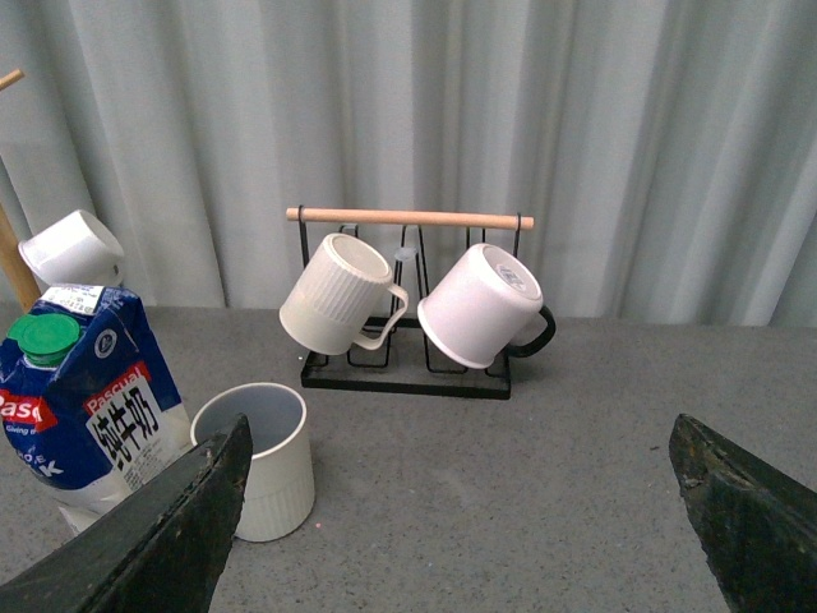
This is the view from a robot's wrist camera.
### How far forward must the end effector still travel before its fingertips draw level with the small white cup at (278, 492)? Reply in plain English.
Around 17.8 centimeters to go.

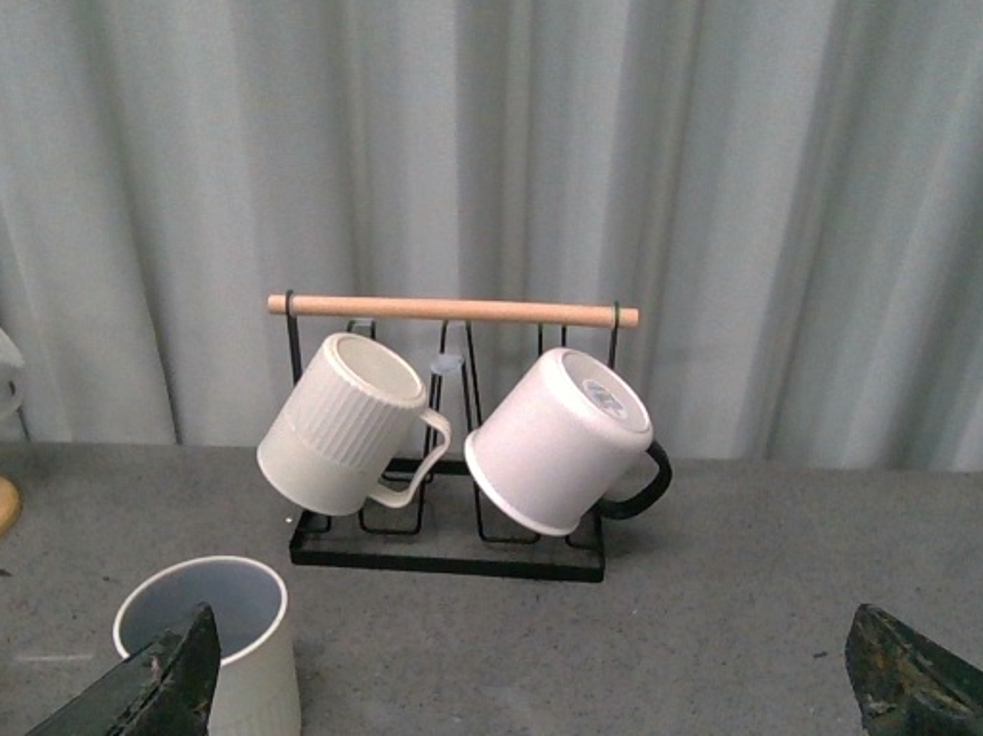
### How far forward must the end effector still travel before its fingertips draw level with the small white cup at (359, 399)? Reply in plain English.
Around 33.8 centimeters to go.

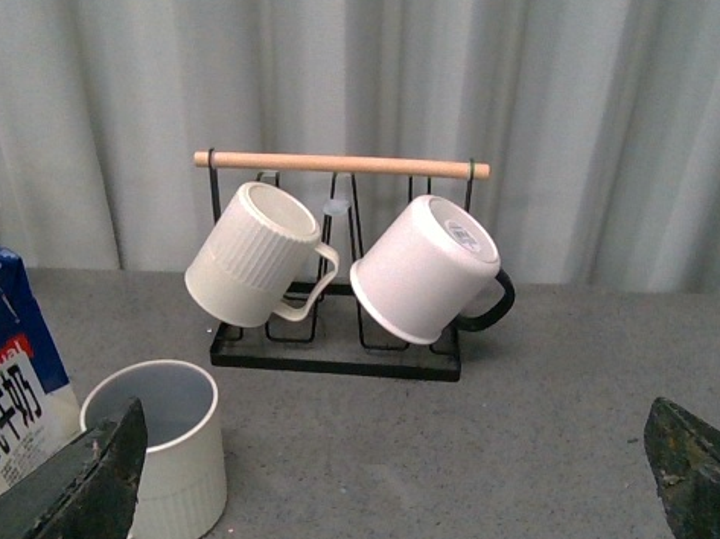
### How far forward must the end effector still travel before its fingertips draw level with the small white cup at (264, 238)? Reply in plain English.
Around 33.9 centimeters to go.

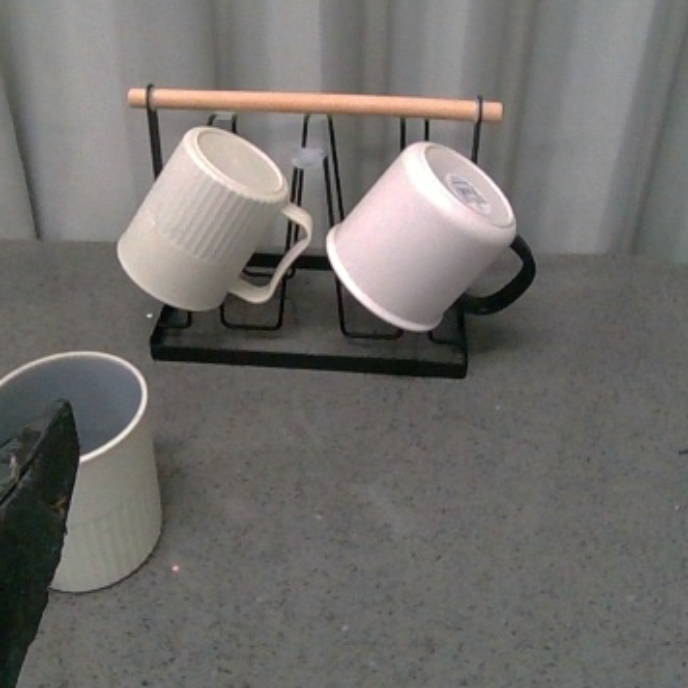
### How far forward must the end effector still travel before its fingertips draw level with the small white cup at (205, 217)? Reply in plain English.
Around 33.9 centimeters to go.

